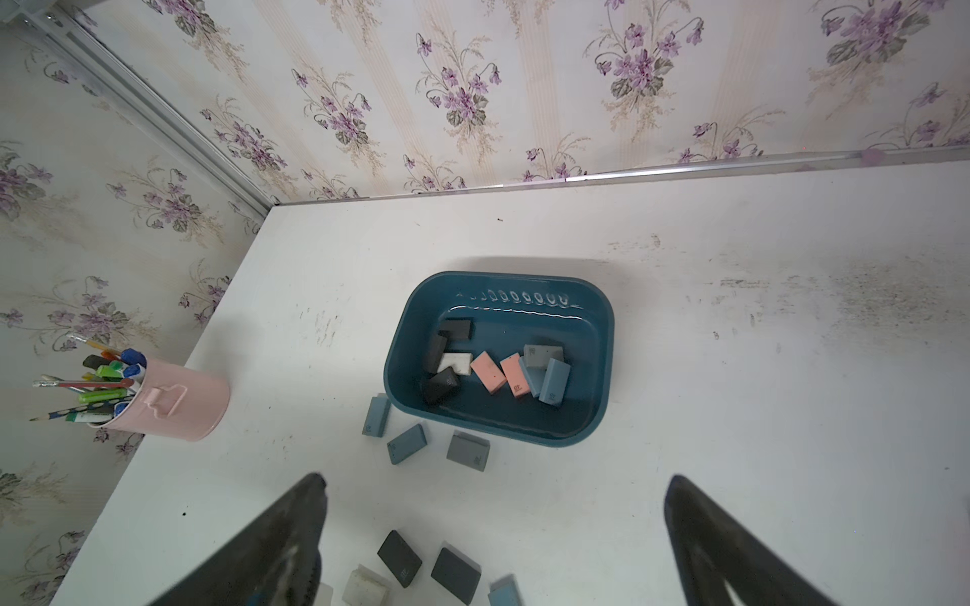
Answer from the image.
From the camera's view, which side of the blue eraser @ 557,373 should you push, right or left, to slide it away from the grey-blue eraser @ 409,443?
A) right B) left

B) left

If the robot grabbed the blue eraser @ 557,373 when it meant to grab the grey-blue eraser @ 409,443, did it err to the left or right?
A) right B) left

A) right

